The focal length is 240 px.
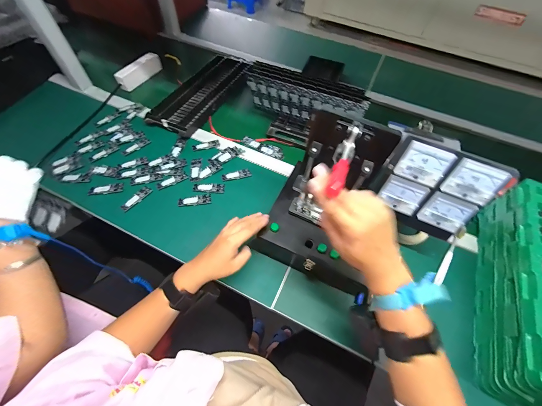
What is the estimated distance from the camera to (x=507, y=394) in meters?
0.361

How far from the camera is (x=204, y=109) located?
716 millimetres

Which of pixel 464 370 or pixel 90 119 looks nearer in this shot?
pixel 464 370

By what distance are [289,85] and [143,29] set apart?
3.928ft

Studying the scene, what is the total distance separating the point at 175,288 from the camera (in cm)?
37.4

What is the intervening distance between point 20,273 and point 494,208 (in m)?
0.920

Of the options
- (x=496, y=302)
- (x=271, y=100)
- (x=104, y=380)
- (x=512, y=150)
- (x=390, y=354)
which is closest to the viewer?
(x=104, y=380)

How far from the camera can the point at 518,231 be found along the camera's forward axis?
1.482 ft

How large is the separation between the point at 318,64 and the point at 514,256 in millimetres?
784

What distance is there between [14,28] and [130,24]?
618 millimetres

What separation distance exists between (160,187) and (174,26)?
0.875 meters

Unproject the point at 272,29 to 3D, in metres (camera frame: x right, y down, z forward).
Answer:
(0.008, -1.017, 1.375)

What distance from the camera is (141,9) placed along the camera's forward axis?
47.09 inches

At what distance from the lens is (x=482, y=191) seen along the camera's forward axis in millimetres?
359

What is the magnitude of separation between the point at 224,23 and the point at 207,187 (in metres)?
1.159

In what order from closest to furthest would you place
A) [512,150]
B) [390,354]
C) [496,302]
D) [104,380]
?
[104,380] < [390,354] < [496,302] < [512,150]

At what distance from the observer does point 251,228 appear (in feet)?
1.330

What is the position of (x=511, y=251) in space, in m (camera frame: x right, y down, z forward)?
(0.456, 0.091, 0.446)

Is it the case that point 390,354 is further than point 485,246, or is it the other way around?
point 485,246

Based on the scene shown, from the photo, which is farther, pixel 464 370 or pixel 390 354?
pixel 464 370

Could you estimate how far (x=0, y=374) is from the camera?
0.297 metres

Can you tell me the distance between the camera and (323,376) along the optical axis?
474 millimetres

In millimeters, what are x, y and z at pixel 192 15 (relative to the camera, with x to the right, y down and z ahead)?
(-396, -945, 1186)
